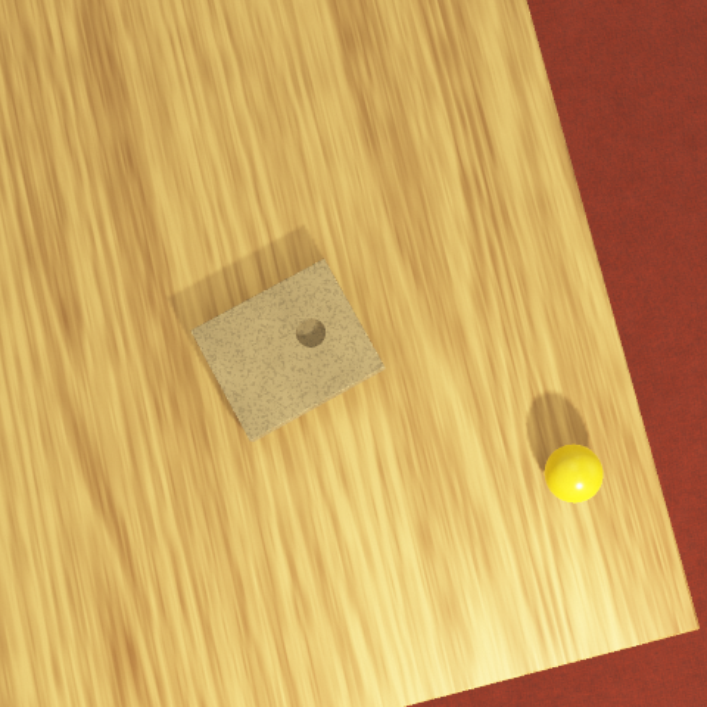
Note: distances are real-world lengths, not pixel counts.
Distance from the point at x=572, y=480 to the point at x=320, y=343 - 21.2 cm
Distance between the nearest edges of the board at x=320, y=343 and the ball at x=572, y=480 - 13.9 cm
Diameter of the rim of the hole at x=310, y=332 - 2.2 cm
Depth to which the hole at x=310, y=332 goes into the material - 0.7 cm
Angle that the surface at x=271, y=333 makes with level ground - 0°
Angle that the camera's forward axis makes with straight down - 8°
